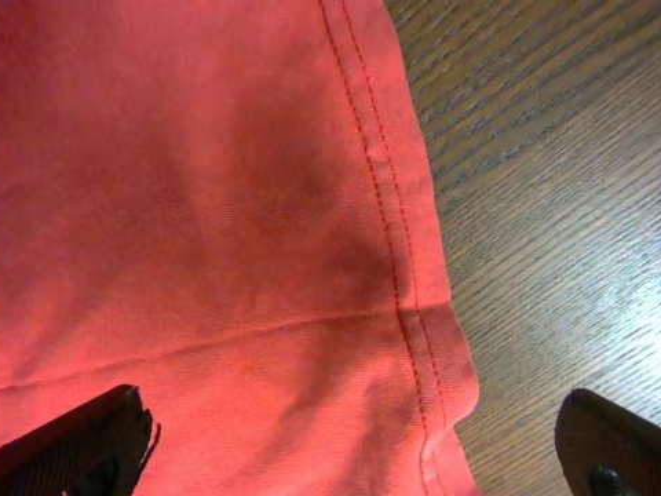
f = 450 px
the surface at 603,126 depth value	12.8 centimeters
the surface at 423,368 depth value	15.0 centimeters
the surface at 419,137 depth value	13.5 centimeters
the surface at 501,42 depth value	12.6 centimeters
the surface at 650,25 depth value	12.1 centimeters
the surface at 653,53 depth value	12.2 centimeters
